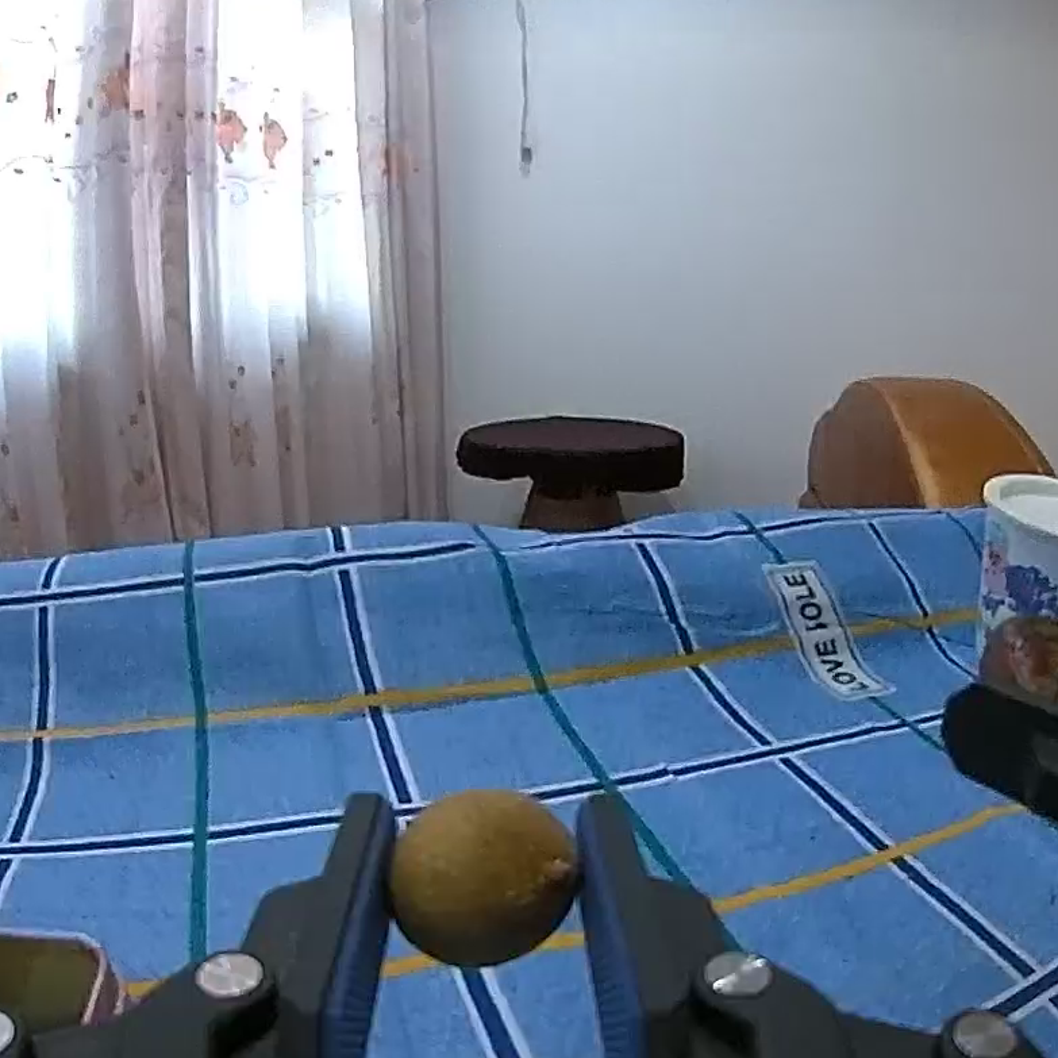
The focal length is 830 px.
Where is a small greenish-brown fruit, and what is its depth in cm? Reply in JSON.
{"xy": [481, 878], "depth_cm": 10.2}
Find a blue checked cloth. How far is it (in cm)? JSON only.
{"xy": [106, 745], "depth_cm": 33.4}
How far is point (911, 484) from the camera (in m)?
1.232
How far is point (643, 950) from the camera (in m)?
0.083
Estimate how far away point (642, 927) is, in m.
0.087
